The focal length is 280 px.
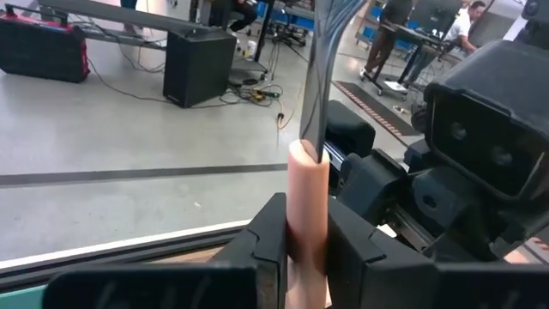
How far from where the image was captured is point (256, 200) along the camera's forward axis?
5.711ft

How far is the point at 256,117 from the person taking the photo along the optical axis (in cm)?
264.1

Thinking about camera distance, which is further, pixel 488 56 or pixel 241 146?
pixel 241 146

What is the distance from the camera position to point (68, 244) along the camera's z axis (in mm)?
1176

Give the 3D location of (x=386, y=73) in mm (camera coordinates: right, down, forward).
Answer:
(1947, -1489, 4920)

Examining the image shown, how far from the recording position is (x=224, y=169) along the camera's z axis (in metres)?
1.892

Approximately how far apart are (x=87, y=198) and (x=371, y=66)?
450.4cm

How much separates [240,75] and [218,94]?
1.867ft

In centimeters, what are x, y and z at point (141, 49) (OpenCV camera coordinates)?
(-134.6, -107.5, 275.0)

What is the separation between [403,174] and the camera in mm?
139

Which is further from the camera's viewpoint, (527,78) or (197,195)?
(197,195)

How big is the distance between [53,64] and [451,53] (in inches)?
198.54

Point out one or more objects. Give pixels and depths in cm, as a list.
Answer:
- handle (306,185): 7.4 cm

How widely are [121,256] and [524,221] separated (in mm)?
402

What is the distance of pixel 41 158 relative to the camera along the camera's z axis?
4.933ft

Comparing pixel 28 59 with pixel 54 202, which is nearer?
pixel 54 202

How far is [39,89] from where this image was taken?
1.962 metres

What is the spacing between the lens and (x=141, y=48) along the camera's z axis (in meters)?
2.756
